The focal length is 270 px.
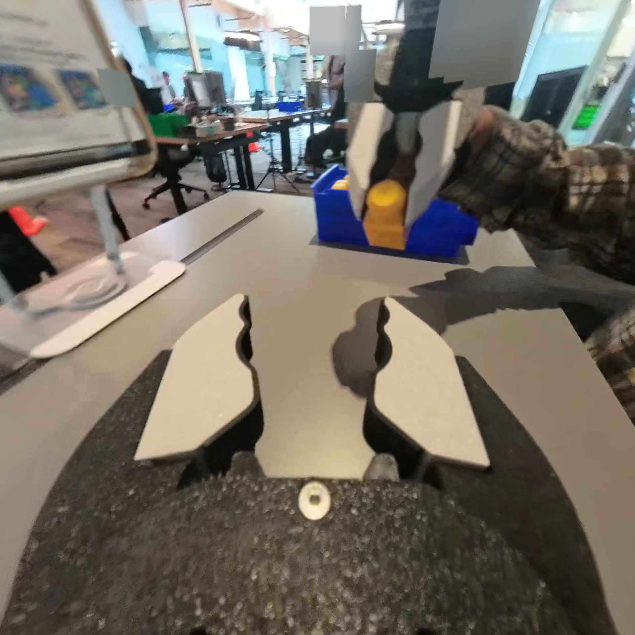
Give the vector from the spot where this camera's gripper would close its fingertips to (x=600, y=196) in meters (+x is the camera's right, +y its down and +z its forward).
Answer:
(0.262, -0.102, 0.102)

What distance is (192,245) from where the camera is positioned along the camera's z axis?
52.5 cm

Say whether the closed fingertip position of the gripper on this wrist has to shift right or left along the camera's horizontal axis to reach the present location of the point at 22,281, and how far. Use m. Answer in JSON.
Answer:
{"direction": "left", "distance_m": 1.092}

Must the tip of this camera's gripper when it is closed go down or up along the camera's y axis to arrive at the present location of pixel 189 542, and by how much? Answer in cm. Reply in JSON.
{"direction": "down", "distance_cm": 4.7}

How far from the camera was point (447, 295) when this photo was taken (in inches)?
15.74

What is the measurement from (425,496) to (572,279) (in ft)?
2.080

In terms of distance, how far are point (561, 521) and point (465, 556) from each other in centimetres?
2.4

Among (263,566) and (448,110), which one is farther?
(448,110)

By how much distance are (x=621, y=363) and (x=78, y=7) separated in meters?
0.732

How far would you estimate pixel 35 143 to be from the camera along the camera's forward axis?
10.78 inches

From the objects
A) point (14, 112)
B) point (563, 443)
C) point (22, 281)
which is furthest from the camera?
point (22, 281)

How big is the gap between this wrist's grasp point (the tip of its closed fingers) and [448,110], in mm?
173

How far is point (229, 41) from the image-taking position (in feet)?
7.757

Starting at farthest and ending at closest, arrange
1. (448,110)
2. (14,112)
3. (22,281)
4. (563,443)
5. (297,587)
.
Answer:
(22,281), (14,112), (563,443), (448,110), (297,587)

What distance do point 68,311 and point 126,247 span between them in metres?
0.205

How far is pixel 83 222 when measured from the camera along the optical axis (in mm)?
2593

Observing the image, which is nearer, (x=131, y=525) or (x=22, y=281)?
(x=131, y=525)

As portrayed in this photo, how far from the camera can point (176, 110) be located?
3565 millimetres

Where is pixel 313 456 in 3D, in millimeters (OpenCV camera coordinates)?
(-3, 115, 221)

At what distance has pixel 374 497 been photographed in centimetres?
5.0

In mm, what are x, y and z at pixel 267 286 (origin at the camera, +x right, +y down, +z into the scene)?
(-78, -48, 415)

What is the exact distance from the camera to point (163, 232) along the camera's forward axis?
0.570 m

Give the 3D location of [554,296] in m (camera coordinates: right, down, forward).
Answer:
(0.354, -0.032, 0.399)

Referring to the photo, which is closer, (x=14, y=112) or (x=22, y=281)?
(x=14, y=112)

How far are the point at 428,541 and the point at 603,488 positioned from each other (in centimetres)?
27.3

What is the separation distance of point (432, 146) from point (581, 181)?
0.553ft

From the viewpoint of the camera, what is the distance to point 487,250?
1.696ft
